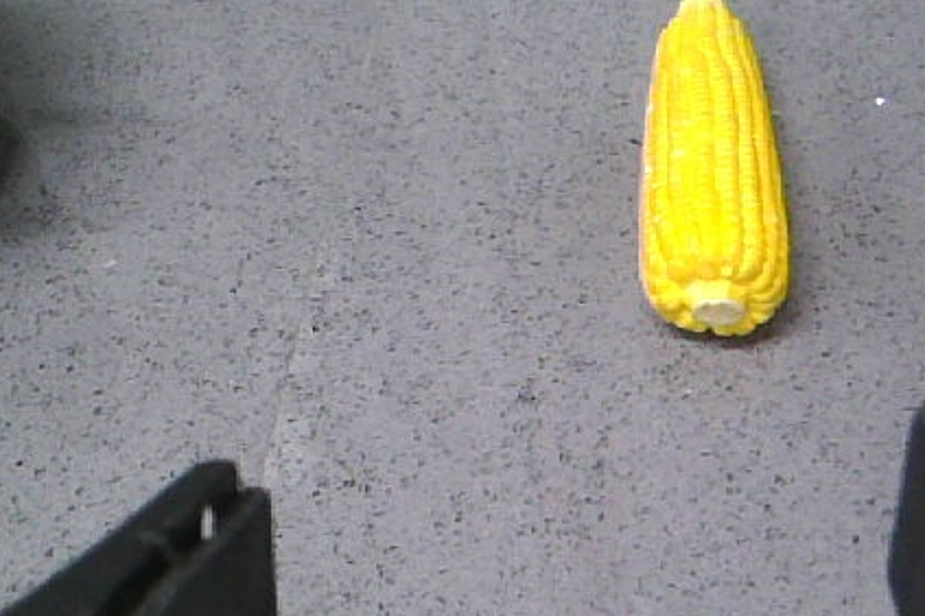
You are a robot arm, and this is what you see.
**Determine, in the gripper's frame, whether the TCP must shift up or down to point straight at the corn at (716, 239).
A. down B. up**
A. down

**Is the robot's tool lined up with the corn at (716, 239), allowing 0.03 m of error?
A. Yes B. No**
B. No

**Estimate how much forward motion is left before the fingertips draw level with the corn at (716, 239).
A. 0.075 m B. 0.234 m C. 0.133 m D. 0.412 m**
B. 0.234 m

